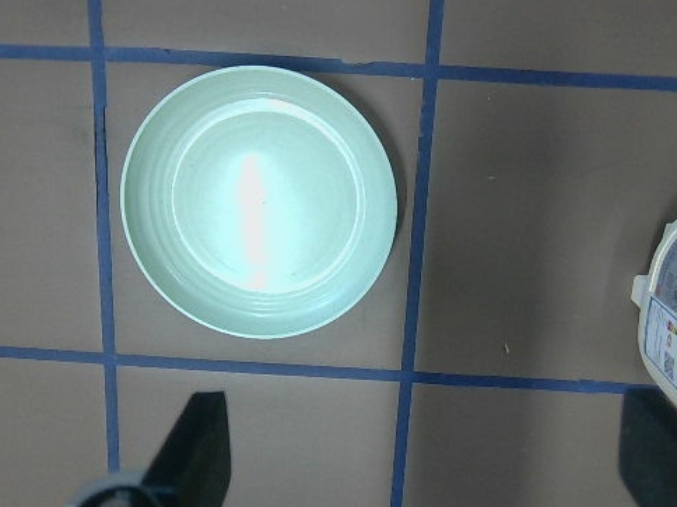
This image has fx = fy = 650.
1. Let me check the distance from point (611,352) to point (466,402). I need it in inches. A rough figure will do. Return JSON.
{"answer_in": 5}
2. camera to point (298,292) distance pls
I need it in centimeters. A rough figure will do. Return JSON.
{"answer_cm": 50}
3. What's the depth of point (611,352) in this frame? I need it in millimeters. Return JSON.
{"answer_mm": 495}
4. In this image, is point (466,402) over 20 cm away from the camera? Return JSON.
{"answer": true}
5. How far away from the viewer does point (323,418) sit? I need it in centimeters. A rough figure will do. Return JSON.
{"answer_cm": 52}
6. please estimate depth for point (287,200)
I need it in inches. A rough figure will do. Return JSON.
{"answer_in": 19}
